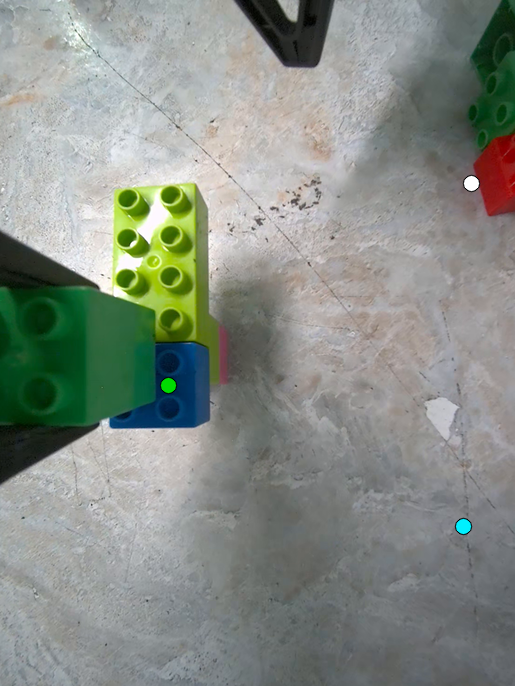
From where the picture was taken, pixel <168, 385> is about 0.12 meters away.
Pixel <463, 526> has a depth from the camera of 0.15 meters.
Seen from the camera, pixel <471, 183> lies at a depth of 0.17 meters.
